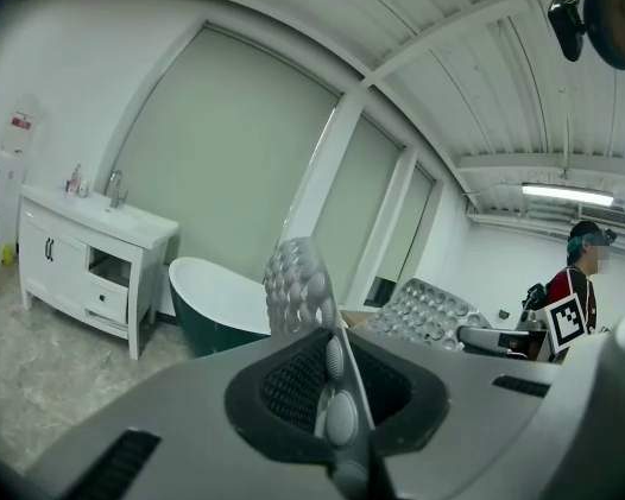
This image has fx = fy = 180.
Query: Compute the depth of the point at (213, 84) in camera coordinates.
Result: approx. 87.0 cm
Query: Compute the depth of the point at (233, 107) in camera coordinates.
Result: approx. 94.0 cm
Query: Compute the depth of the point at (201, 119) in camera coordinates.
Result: approx. 92.1 cm
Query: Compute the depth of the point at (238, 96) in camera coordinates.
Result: approx. 92.4 cm
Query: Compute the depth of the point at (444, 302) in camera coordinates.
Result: approx. 28.1 cm
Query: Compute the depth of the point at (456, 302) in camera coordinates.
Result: approx. 26.4 cm
